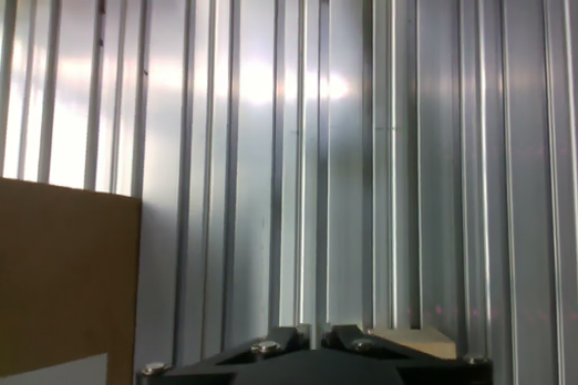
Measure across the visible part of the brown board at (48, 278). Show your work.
Actual span ≈ 12.4 cm
Edge pixels: (44, 366), (54, 186)
Apparent span = √((54 − 44)² + (366 − 186)²) = 180 px
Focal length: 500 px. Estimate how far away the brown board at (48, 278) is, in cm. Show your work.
Distance = focal length × actual span / apparent span = 500 × 12.4 / 180 = 34.4 cm
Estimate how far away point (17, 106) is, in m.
0.439
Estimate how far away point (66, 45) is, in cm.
44.6
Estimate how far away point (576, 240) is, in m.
0.431
